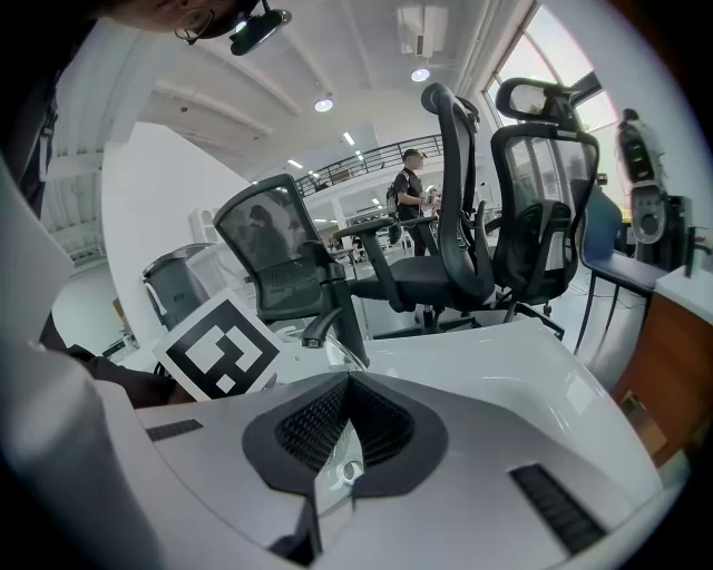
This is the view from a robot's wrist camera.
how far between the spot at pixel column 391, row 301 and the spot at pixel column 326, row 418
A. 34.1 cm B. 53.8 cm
B

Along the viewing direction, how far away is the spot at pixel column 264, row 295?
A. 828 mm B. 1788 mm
A

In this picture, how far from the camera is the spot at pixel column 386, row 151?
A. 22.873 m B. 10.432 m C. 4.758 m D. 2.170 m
C

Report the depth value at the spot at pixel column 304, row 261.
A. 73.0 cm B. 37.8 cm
A

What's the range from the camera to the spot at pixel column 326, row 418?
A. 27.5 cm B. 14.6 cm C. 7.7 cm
C

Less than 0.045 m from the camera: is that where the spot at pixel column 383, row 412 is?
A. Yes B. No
B

